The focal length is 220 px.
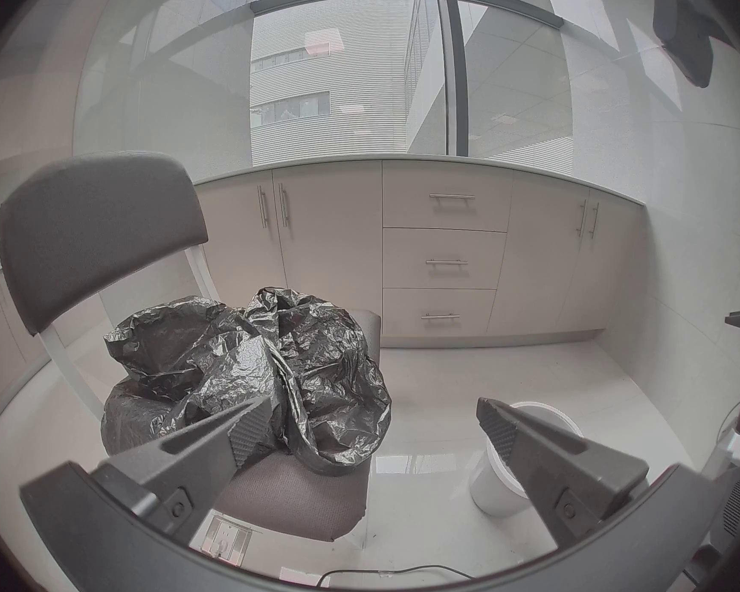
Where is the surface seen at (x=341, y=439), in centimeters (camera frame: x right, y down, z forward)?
(-2.7, 13.6, 18.7)

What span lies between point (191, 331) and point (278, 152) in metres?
1.227

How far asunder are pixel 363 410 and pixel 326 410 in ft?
0.129

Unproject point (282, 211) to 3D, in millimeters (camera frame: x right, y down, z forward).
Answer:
(-304, -294, 713)

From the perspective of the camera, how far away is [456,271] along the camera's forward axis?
2.535 feet

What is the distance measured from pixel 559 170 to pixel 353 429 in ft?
5.366

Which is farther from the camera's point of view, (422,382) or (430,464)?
(422,382)

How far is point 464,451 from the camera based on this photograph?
0.550m

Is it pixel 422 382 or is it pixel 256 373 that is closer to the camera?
pixel 256 373

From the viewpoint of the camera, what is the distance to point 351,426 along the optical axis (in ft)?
0.637

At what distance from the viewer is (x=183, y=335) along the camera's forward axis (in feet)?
0.819

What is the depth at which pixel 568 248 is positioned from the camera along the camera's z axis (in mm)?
689

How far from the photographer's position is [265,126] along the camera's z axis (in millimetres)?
1010

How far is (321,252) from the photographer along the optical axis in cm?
77.4

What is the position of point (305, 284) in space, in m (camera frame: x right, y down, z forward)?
(-0.248, -0.045, 0.834)

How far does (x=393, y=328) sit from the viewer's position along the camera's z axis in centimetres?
89.8

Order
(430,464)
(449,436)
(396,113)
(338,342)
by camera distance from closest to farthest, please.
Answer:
(338,342) < (430,464) < (449,436) < (396,113)

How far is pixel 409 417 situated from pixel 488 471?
1.071ft

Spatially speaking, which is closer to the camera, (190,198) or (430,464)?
(190,198)

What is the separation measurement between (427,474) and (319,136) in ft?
5.010

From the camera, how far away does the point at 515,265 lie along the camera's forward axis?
0.745 meters

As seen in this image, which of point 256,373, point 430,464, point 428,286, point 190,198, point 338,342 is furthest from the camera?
point 428,286

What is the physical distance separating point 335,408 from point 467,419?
2.083ft
